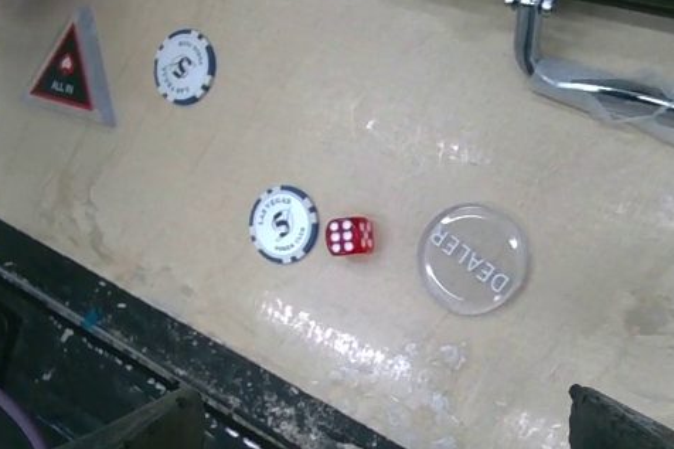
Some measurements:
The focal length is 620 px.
What's the z-distance of the red die from the camera, in metres? No need to be exact.

0.29 m or so.

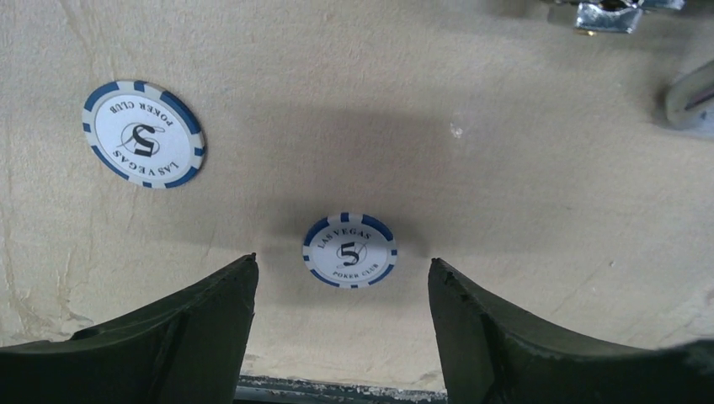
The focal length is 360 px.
What's the z-distance of the blue-and-white poker chip seen at x=350, y=244 from the camera, in metres? No need to be exact.

0.15 m or so.

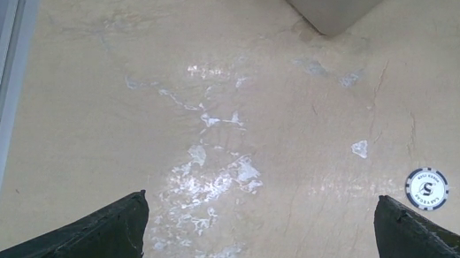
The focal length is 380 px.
What's the z-distance of the blue-and-white poker chip seen at x=428, y=191 from the camera, in metres? No need to be exact.

0.36 m or so.

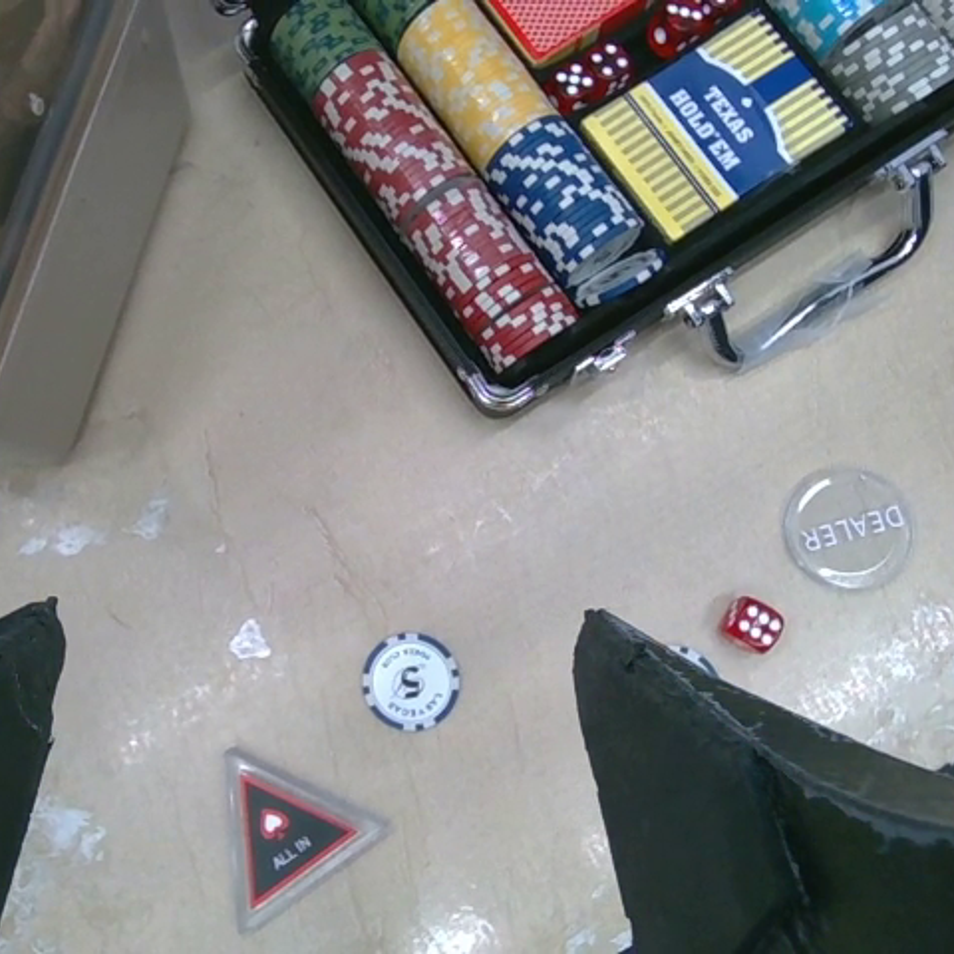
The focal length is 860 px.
What's the z-distance of the red die seen at x=752, y=625 from the camera, in metres? No need to be exact.

0.34 m or so.

